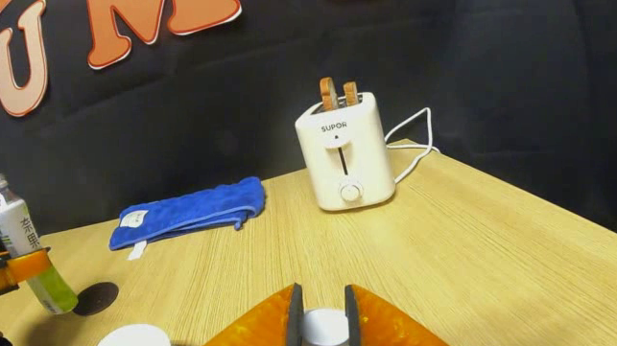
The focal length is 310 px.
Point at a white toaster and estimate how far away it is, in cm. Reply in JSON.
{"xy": [340, 132], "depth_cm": 41.6}
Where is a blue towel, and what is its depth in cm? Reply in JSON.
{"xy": [221, 206], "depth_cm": 54.6}
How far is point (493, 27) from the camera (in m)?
0.538
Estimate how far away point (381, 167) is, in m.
0.435
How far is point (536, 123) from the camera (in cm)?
54.0
